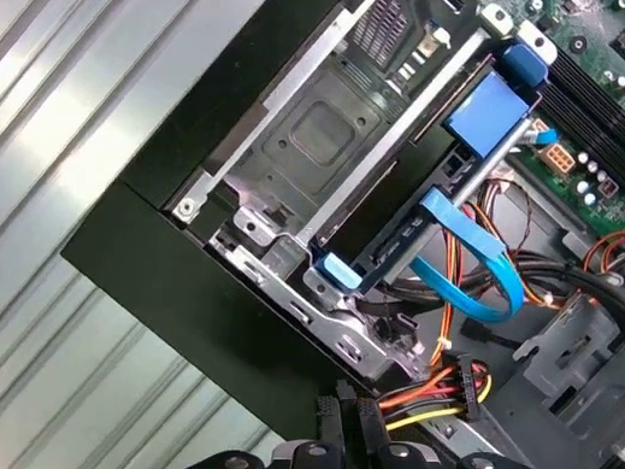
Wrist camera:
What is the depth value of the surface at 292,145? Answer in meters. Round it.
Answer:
0.33 m
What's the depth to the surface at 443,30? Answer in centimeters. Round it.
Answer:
21 cm
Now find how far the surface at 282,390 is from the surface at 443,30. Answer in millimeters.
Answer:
166 mm
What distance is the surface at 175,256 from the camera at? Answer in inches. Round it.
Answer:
7 in
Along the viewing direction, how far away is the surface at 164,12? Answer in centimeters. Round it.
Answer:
33 cm
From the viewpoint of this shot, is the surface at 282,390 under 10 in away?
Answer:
Yes
